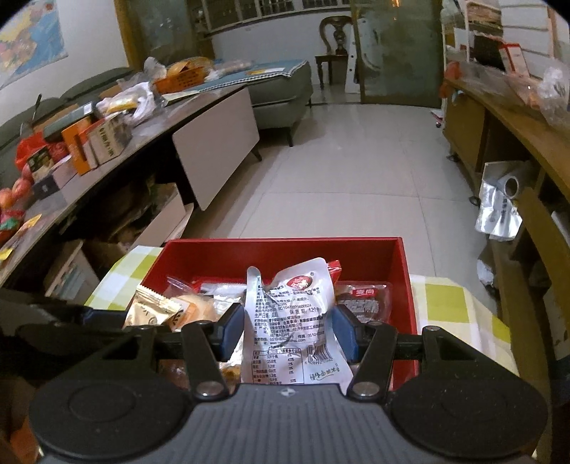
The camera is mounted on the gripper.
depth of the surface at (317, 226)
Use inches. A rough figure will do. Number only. 33
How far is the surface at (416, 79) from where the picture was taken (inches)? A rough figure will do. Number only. 65
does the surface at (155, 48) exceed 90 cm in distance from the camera yep
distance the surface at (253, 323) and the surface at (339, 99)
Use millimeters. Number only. 2420
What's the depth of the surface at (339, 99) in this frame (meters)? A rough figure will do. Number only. 2.07
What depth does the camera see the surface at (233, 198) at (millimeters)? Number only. 1031
